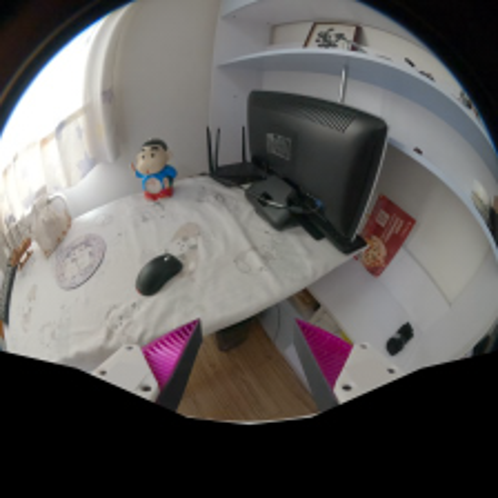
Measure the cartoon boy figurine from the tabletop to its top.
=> As it sits, the cartoon boy figurine is 21 cm tall.
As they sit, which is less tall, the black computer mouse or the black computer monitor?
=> Of the black computer mouse and the black computer monitor, the black computer mouse is less tall.
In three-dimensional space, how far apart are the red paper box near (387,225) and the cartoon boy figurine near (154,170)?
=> The real-world distance between the red paper box near (387,225) and the cartoon boy figurine near (154,170) is approximately 82 cm.
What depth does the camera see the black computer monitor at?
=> The estimated depth of the black computer monitor from the camera is 35 cm.
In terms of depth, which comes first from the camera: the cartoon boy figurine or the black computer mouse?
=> Comparing the cartoon boy figurine with the black computer mouse, the nearer to the camera is the black computer mouse.
